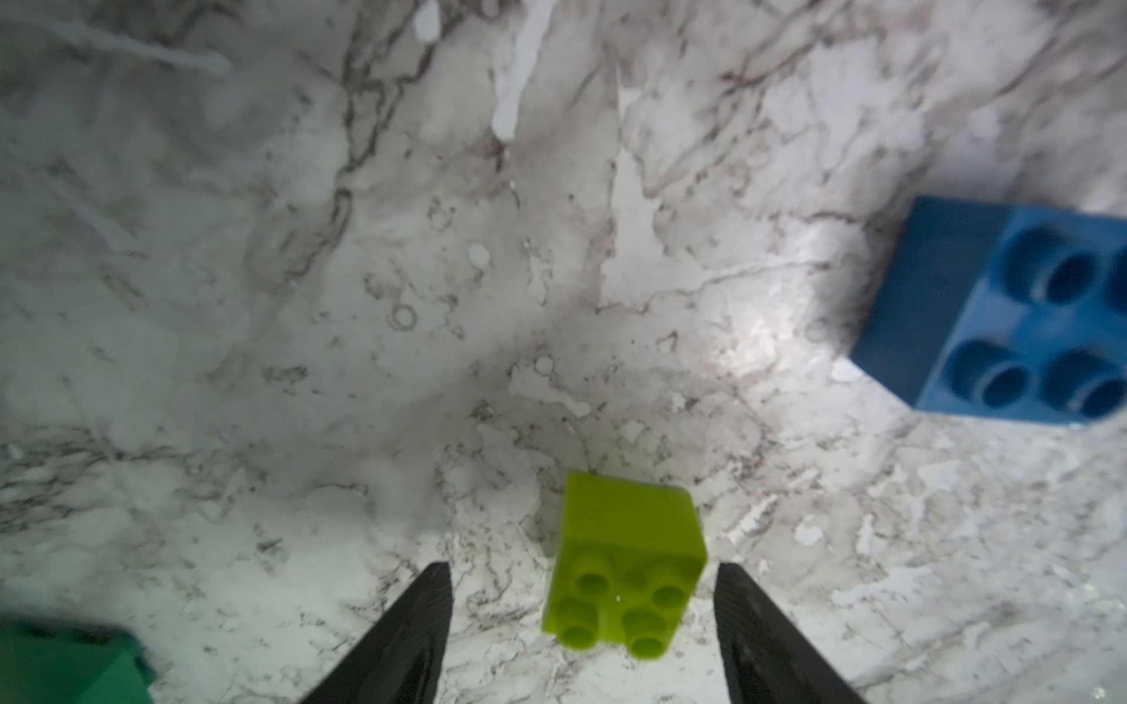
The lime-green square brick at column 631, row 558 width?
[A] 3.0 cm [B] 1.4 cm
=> [A]
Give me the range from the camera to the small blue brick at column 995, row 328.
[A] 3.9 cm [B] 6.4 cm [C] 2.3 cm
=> [B]
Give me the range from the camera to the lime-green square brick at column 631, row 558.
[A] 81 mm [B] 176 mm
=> [A]
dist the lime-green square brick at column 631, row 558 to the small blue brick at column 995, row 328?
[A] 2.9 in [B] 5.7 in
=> [A]
